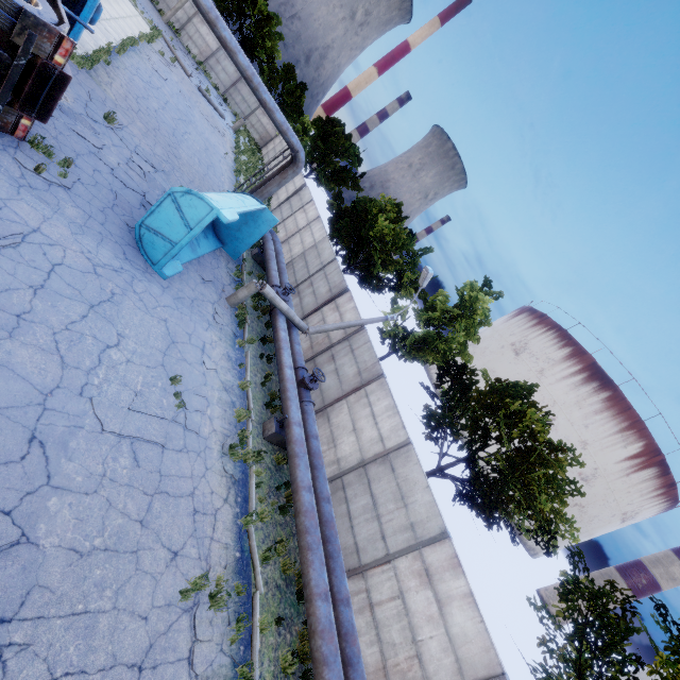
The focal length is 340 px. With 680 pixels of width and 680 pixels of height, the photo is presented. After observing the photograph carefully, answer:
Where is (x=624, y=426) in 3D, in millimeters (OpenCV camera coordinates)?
(53030, 16157, 63438)

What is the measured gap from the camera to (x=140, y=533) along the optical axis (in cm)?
605

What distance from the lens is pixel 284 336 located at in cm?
1329

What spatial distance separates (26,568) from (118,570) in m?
1.29

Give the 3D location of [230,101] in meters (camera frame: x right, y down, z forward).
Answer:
(-11.87, -25.74, 36.69)

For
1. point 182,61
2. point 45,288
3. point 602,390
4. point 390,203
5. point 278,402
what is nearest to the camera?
point 45,288

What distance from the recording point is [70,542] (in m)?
5.11

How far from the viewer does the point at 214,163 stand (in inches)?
848

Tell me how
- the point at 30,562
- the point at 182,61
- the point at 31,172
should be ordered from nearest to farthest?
the point at 30,562 < the point at 31,172 < the point at 182,61

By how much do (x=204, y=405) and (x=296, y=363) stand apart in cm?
466

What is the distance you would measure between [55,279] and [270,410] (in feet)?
23.1

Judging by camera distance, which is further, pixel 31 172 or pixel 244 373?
pixel 244 373

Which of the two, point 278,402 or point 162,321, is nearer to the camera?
point 162,321

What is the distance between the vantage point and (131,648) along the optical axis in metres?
5.09

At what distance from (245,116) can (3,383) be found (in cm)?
4169

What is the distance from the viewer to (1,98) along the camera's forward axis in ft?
23.2

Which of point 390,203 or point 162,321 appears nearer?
point 162,321

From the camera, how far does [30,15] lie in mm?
6465

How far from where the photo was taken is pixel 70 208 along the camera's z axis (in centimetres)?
866

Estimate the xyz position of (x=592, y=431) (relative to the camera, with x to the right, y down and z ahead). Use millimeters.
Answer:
(48196, 17553, 64938)

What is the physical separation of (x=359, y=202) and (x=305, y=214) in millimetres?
4430

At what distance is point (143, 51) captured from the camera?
20.7m

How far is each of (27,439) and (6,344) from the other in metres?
1.71
